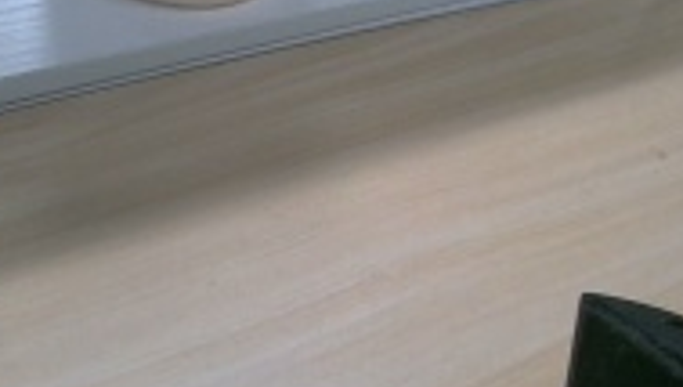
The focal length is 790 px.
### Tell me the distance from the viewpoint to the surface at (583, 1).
34.9cm

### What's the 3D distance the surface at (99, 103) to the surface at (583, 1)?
20.9cm

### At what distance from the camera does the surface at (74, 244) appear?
19.7cm

